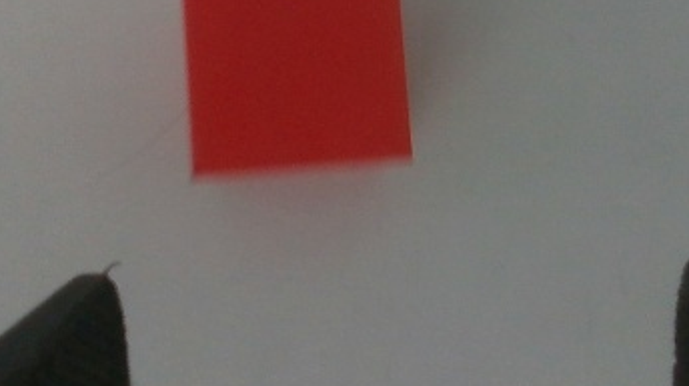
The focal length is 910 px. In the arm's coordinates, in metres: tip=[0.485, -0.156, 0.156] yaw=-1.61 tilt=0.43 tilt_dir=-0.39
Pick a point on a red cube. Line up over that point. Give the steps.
Red cube: at (295, 31)
Going straight down, the gripper lands at: (314, 226)
Error right in the picture ≈ -0.007 m
Error up in the picture ≈ 0.050 m
Picture right, in the arm's axes = (cos(yaw), sin(yaw)) = (cos(-1.61), sin(-1.61)) = (-0.039, -0.999)
Picture up, in the arm's axes = (-sin(yaw), cos(yaw)) = (0.999, -0.039)
Move = error right × picture right + error up × picture up = -0.007 × (-0.039, -0.999) + 0.050 × (0.999, -0.039) = (0.050, 0.005) m
New position = tip + move = (0.485, -0.156) + (0.050, 0.005) = (0.535, -0.151) m
Distance to move = √(0.050² + 0.005²) = 0.050 m
Lined up already (within 0.02 m)? 0.050 ≥ 0.02, so no
